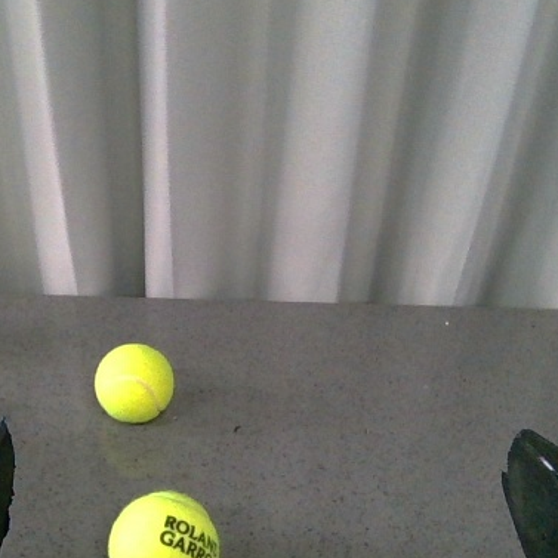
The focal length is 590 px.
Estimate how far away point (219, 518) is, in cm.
42.8
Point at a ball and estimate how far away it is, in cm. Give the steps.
Pixel: (163, 536)
Edges: (108, 550), (219, 550)
Size in the image = 219 - 108 = 111 px
True size ≈ 6.6 cm
Distance = focal length * true size / size in the image = 590 * 6.6 / 111 = 35.1 cm
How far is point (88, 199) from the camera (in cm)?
66.1
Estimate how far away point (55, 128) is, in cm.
60.2
